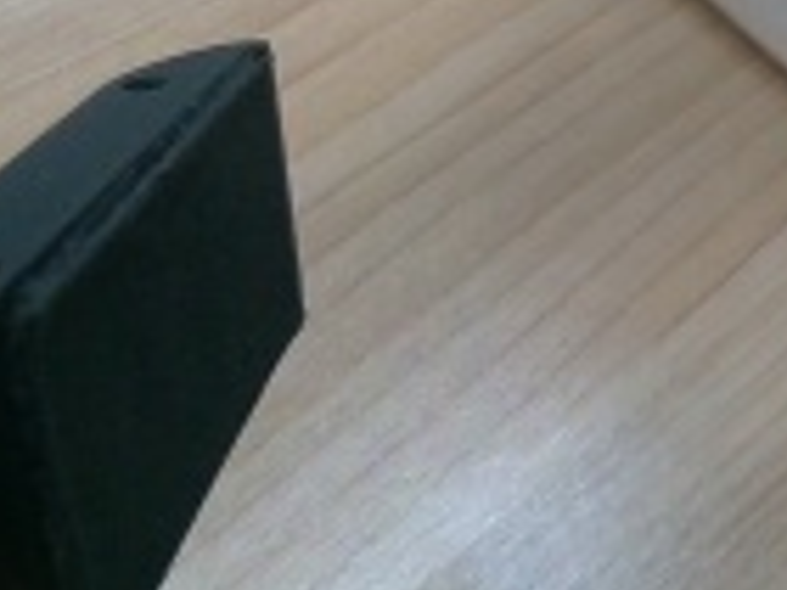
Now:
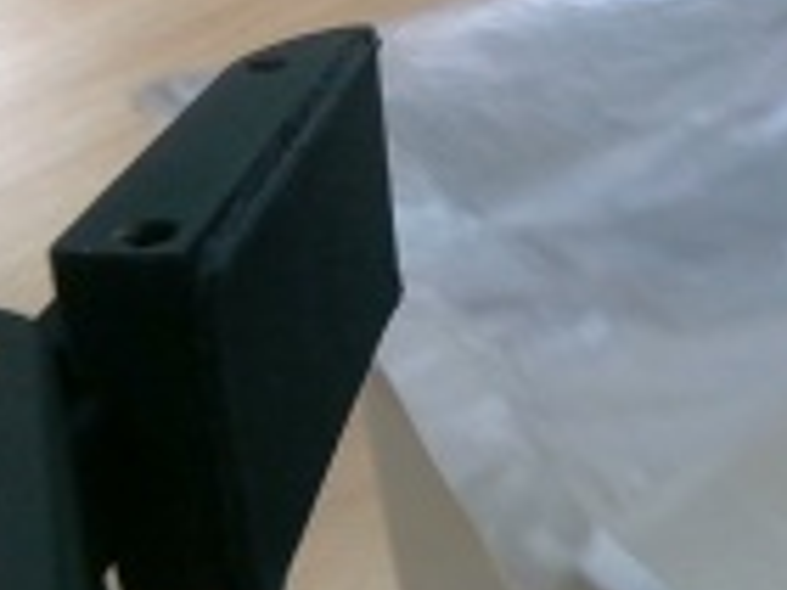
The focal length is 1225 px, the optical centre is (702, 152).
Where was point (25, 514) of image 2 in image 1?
on the gripper
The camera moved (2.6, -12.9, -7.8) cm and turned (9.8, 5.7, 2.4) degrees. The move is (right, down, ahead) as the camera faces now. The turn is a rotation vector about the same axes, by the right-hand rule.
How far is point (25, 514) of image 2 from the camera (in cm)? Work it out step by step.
In image 1: it moves with the camera, so can't triangulate
Estimated depth ≈ 5.8 cm
